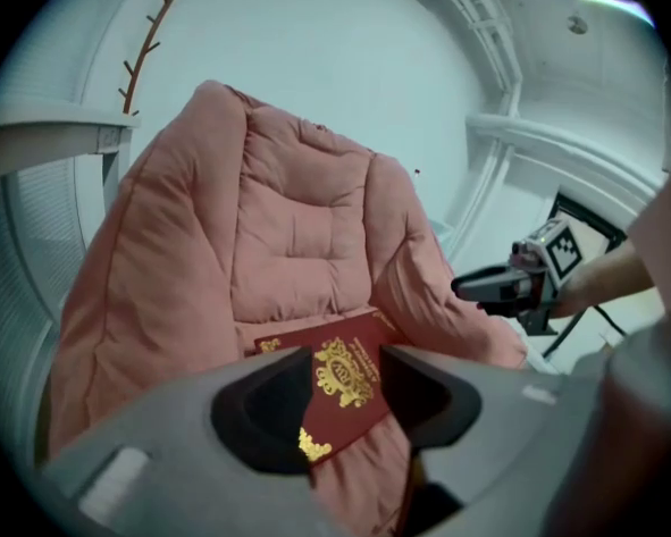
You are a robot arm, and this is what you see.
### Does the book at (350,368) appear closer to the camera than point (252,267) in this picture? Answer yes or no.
yes

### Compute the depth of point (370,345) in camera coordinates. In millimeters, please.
~294 millimeters

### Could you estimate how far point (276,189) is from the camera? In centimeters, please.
~36.1 centimeters

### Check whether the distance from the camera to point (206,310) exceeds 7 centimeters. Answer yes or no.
yes

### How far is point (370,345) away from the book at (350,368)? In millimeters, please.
~64 millimeters

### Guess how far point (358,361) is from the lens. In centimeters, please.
~26.1 centimeters

